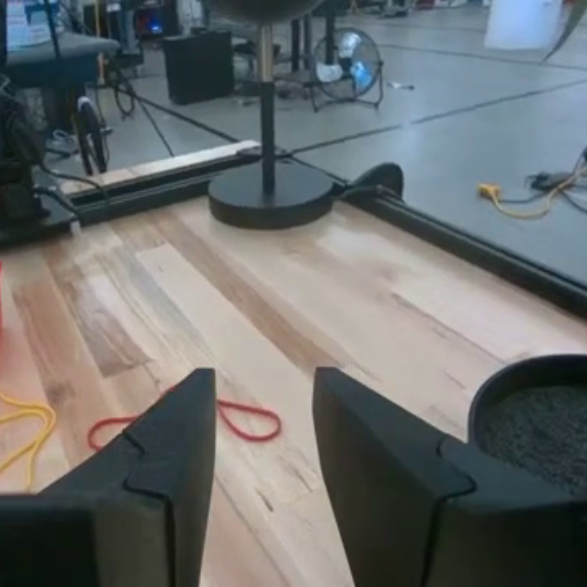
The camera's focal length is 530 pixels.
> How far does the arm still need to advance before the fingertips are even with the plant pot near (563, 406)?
Approximately 10.5cm.
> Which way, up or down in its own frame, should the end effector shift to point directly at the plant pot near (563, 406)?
Down.
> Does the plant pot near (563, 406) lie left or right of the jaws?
Right.
